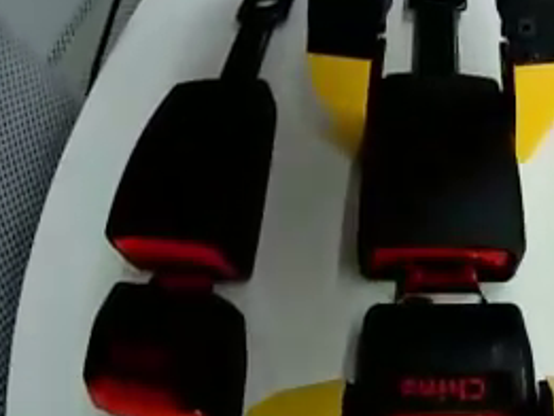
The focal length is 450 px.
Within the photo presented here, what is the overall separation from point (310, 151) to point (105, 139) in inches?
4.11

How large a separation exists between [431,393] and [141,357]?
0.083 meters

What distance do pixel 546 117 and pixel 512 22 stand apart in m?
0.038

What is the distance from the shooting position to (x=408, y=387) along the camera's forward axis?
11.1cm

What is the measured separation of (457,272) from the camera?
0.412 ft

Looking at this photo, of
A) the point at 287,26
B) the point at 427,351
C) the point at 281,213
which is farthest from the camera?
the point at 287,26

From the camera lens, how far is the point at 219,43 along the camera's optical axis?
0.711 ft

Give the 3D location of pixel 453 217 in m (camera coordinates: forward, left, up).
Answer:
(0.124, -0.051, -0.003)

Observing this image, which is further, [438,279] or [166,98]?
[166,98]

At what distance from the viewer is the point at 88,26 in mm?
251

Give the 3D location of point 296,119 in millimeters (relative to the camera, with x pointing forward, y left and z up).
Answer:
(184, -7, 36)

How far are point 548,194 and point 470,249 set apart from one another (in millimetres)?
54

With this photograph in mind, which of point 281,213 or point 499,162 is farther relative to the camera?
point 281,213

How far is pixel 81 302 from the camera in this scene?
0.174 meters

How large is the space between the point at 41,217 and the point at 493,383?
201 mm

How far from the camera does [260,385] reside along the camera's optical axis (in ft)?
0.468

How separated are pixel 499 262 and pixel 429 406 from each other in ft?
0.159

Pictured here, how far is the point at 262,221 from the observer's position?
15.8 cm

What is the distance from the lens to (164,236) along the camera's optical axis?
139mm

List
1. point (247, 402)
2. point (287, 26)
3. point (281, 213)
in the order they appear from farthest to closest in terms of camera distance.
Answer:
point (287, 26), point (281, 213), point (247, 402)

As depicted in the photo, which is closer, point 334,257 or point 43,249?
point 334,257

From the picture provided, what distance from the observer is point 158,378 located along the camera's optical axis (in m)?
0.122

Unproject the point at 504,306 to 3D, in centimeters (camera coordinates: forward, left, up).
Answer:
(11.8, -6.5, -3.0)
